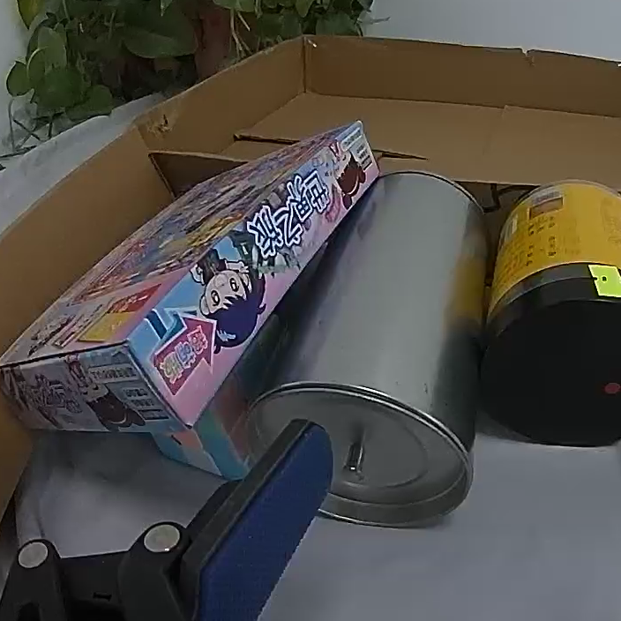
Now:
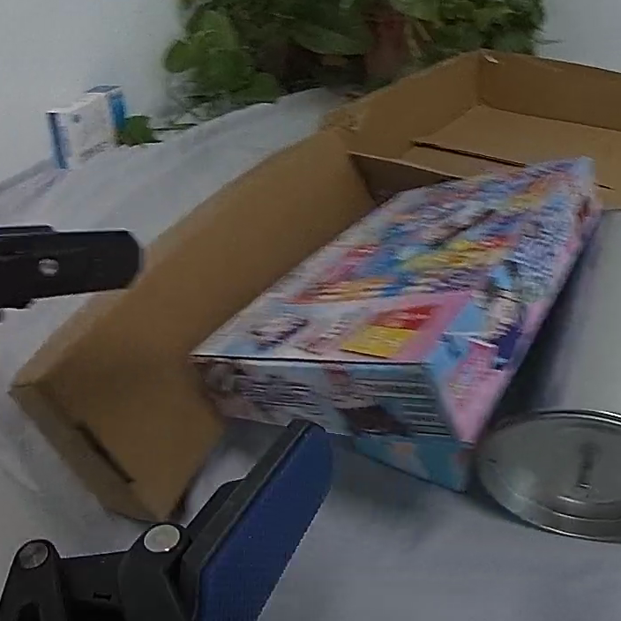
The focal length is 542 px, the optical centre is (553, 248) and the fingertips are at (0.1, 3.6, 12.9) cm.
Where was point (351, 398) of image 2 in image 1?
[91, 389]
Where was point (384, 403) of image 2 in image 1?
[112, 390]
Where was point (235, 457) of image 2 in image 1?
[57, 469]
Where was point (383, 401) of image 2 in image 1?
[111, 388]
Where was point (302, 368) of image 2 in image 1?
[52, 364]
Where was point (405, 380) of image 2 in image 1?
[116, 363]
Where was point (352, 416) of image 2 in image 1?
[98, 409]
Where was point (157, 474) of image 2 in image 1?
out of view
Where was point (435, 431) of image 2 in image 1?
[157, 415]
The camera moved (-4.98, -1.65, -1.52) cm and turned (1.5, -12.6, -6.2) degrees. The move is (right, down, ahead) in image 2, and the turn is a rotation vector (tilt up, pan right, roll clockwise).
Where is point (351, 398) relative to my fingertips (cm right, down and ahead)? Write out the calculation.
Match in image 1: (91, 389)
Lens distortion: too large to triangulate
Estimated depth ~ 14.8 cm
Right of the camera ~ -6.0 cm
Down from the camera ~ 4.4 cm
From the fingertips = (right, down, depth) - fingertips = (-6.0, 4.4, 14.8) - (0.1, 3.6, 12.9) = (-6.1, 0.8, 1.9) cm
Between the fingers? no
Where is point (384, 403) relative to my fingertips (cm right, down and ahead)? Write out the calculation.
Match in image 1: (112, 390)
Lens distortion: too large to triangulate
Estimated depth ~ 14.5 cm
Right of the camera ~ -4.8 cm
Down from the camera ~ 4.4 cm
From the fingertips = (right, down, depth) - fingertips = (-4.8, 4.4, 14.5) - (0.1, 3.6, 12.9) = (-4.9, 0.8, 1.6) cm
Between the fingers? maybe
